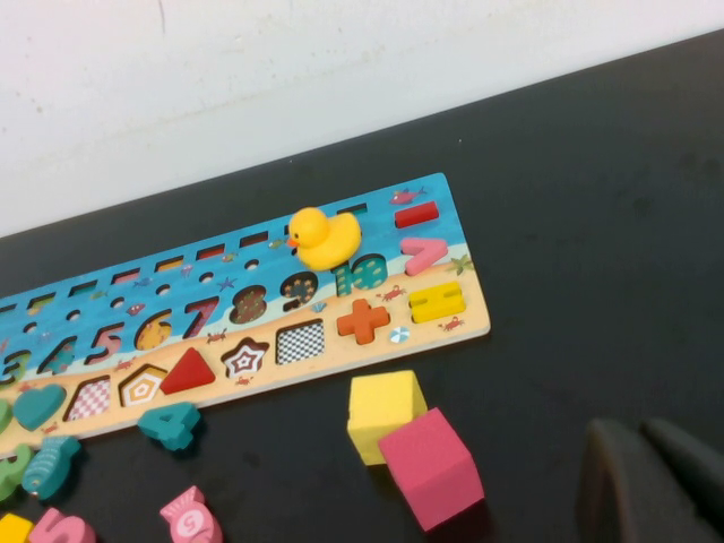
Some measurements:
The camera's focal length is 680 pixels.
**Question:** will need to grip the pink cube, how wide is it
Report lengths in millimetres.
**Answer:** 34 mm

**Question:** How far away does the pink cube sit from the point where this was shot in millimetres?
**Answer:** 290 mm

